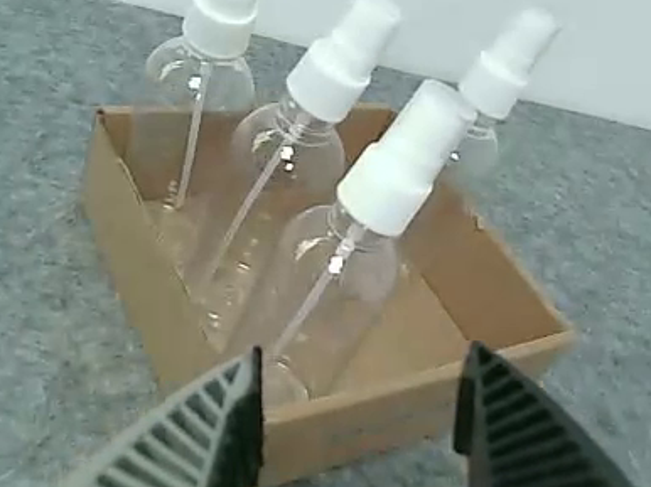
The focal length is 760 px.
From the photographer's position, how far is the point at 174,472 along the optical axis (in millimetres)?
97

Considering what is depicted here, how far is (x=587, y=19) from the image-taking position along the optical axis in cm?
58.8

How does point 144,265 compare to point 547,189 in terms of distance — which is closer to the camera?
point 144,265

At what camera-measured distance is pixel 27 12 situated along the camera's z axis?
427mm

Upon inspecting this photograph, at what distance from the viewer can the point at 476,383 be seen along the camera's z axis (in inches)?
4.69

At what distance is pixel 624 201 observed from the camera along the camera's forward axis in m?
0.52

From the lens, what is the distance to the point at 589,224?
48.7 cm

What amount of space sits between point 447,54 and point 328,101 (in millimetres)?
344

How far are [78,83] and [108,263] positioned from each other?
125 mm

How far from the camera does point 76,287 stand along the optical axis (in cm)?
31.6

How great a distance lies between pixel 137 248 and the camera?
0.997 feet

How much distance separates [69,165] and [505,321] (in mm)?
216

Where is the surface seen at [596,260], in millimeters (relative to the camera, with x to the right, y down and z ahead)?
(167, 10, 465)

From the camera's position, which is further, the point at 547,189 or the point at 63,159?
the point at 547,189

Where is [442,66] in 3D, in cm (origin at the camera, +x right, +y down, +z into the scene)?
(9.3, -14.0, 59.9)

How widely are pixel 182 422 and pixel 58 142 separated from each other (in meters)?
0.29

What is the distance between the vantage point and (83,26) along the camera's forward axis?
0.43 m

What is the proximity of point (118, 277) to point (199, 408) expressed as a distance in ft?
0.71

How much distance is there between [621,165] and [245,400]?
0.49 m

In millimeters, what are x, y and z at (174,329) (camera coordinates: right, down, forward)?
(-56, 32, 285)
